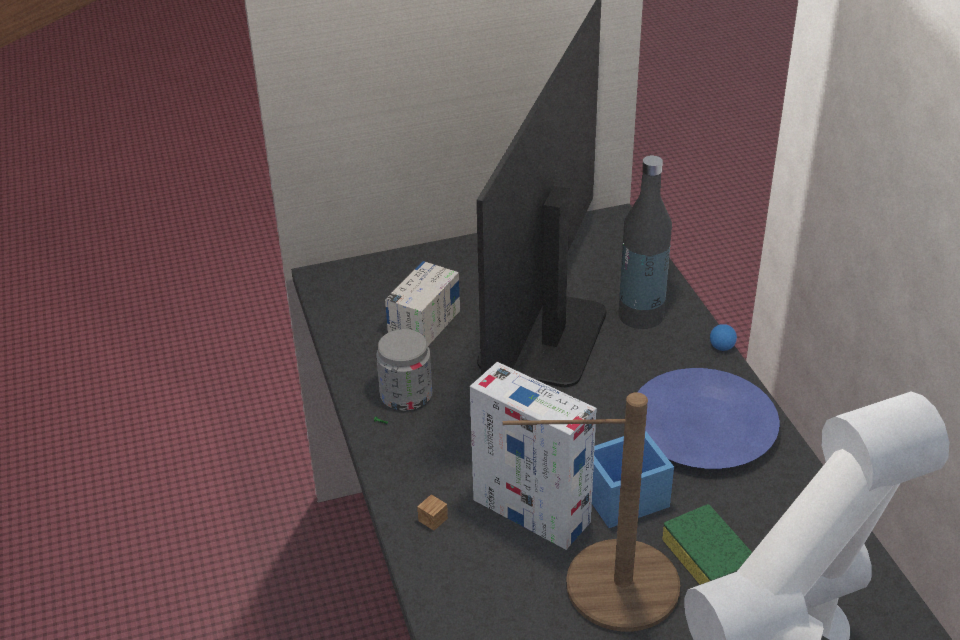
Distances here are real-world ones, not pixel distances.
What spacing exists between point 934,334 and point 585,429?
0.74 metres

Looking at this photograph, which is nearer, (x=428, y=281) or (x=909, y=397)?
(x=909, y=397)

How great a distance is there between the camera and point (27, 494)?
2.69 m

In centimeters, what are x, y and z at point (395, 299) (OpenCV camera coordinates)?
(-13.6, -3.3, 204.3)

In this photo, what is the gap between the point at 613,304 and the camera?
7.069 feet

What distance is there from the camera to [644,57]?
419.5cm

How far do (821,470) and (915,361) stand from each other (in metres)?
0.90

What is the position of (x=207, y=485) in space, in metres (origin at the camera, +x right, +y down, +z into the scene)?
(-0.580, 0.352, 2.700)

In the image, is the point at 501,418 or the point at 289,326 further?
the point at 289,326

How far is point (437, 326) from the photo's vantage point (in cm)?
208.7

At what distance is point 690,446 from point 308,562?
3.176ft

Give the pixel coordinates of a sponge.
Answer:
(705, 544)

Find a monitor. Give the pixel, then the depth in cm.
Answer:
(540, 225), 190.3 cm

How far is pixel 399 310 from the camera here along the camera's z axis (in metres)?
2.04

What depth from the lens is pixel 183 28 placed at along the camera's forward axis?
4435mm

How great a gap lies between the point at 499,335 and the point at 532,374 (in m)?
0.23

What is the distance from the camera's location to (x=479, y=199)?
157.5cm

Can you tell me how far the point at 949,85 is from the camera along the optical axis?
6.179 ft

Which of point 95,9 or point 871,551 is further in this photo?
point 95,9
